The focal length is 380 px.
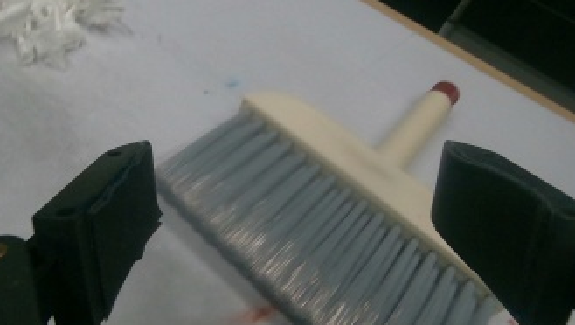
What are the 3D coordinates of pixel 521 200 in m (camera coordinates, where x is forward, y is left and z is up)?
(0.076, -0.045, -0.007)

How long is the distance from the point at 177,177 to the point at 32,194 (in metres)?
0.059

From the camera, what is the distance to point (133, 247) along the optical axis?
8.3 centimetres

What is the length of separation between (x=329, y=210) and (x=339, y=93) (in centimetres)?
13.2

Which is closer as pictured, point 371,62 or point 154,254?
point 154,254

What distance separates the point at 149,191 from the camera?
0.093m

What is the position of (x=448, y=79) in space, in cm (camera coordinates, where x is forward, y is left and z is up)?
(37.1, -15.4, 8.0)

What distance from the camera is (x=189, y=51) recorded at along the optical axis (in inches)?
10.13

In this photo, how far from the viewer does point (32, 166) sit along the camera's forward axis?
6.21 inches

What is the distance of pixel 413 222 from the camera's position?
18.2 centimetres

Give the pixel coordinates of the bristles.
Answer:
(332, 238)

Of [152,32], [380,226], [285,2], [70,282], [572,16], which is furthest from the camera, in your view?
[572,16]

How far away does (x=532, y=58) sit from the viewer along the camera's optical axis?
1472 mm

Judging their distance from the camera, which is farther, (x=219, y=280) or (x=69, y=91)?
(x=69, y=91)

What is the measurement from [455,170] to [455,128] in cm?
23.7

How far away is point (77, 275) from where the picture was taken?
0.064m

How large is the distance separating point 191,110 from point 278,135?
0.055m

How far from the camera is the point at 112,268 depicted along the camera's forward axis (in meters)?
0.072
